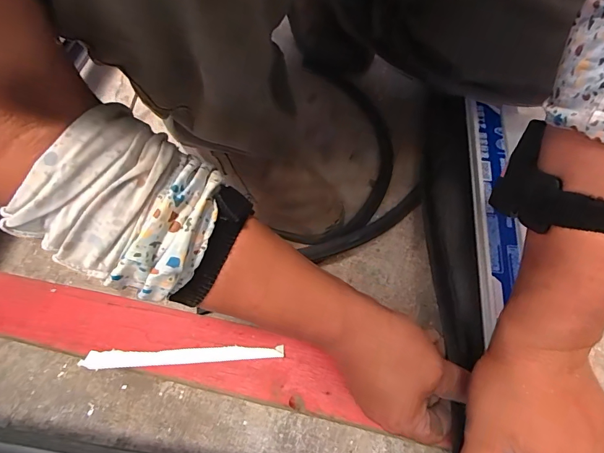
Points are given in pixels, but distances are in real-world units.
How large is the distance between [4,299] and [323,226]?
34.3cm

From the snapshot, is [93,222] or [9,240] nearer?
[93,222]

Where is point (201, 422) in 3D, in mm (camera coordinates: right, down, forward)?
(-96, 187, 365)

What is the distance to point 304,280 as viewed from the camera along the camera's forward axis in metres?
0.25

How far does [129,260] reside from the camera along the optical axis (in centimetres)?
20.1

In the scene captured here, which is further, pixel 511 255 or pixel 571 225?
pixel 511 255

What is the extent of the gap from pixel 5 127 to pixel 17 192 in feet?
0.09

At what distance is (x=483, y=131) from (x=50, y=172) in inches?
15.09

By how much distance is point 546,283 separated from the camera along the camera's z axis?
22.2cm

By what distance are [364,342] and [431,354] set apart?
49mm

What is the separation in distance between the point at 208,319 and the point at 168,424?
107 millimetres

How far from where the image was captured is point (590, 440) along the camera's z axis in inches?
8.56

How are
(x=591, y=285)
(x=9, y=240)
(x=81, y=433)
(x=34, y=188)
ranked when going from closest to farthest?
(x=34, y=188) < (x=591, y=285) < (x=81, y=433) < (x=9, y=240)

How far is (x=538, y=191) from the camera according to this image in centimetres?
22.9

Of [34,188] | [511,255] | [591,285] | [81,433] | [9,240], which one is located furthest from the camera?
[9,240]

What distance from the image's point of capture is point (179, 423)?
0.37 meters

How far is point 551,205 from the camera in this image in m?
0.22

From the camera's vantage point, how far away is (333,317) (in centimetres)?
25.1

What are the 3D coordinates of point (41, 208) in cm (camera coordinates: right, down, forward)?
(-12.1, -0.8, 18.3)

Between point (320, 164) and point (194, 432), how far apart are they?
0.35 m

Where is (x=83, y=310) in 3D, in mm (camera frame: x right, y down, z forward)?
(-217, 84, 388)

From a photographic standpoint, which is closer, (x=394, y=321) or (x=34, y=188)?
(x=34, y=188)

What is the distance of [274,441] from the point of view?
0.35 metres
